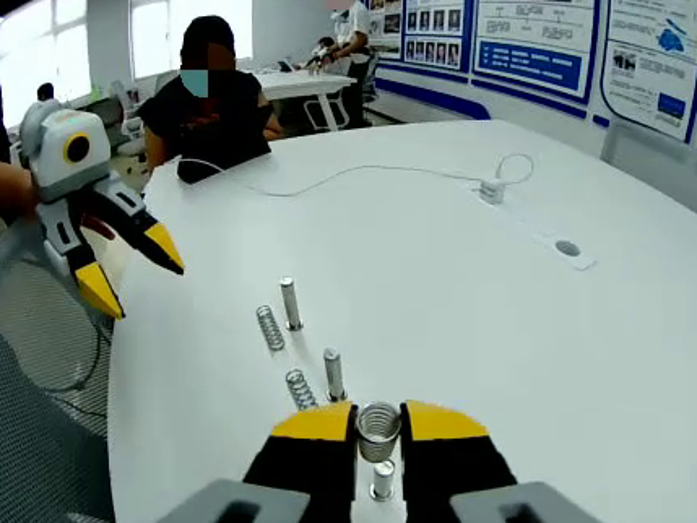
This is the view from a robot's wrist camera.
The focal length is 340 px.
Prompt: By how much does the camera's distance to point x=163, y=194 exceed its distance to point x=294, y=369? Round it.
Response: 33 cm.

Prompt: How much greater is the camera distance to point x=376, y=5 than to point x=374, y=231? Round it.
Response: 295 cm.

Prompt: Can you estimate how far point x=567, y=473 is from point x=376, y=5? Round it.
Response: 467 cm.

Prompt: what depth is point x=364, y=70 at
Round it.
Response: 242 cm.

Prompt: Identify the one closer to the camera: point x=567, y=473 or point x=634, y=298.
Response: Point x=567, y=473.

